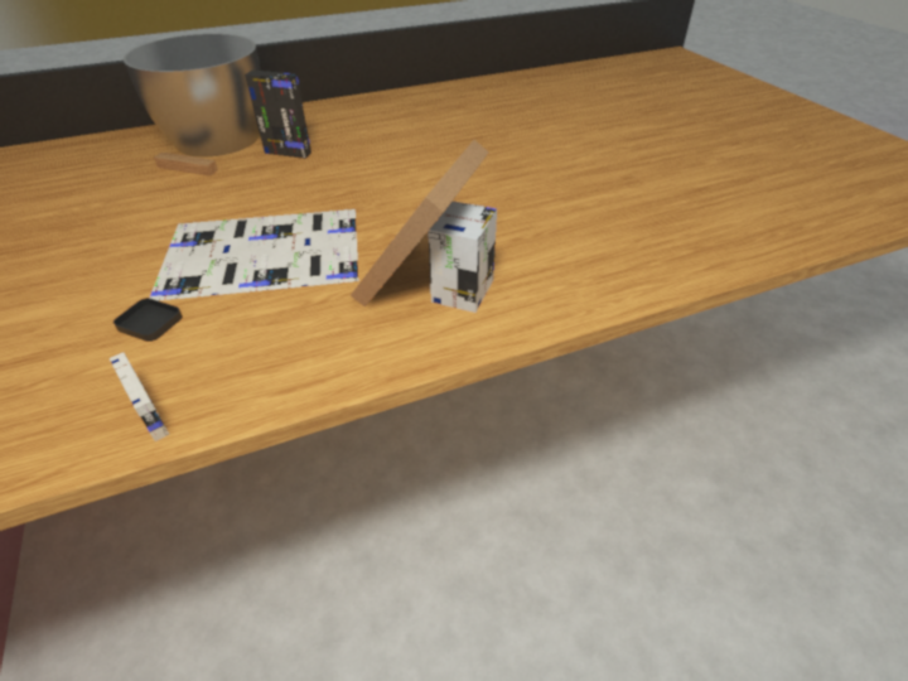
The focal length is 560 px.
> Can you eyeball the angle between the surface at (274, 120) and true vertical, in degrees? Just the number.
0
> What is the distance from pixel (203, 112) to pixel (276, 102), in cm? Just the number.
13.7
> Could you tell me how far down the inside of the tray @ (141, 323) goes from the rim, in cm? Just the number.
1.0
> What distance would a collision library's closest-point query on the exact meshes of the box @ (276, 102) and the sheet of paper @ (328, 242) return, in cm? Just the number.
21.7
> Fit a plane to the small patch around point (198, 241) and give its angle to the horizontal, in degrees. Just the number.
0
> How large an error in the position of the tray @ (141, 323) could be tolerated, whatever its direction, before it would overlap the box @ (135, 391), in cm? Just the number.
8.2
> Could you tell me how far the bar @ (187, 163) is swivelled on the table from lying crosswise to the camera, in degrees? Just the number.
18
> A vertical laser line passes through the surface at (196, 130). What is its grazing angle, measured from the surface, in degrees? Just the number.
14
